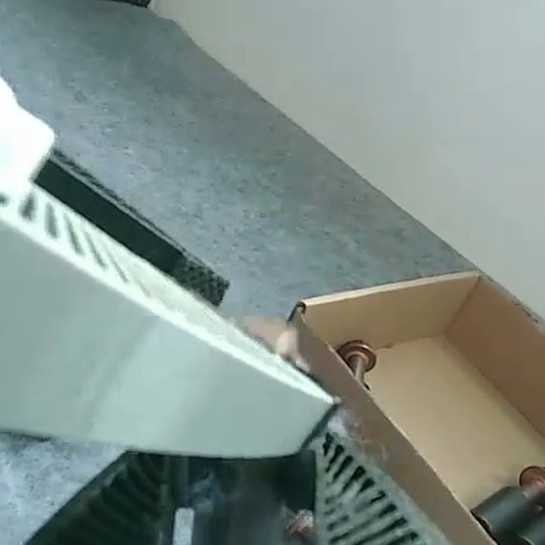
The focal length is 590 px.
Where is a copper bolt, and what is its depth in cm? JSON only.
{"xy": [353, 352], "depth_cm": 31.9}
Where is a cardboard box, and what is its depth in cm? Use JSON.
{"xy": [477, 398], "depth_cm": 35.3}
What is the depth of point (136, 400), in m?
0.07
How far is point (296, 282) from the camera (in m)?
0.38
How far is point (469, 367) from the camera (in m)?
0.37
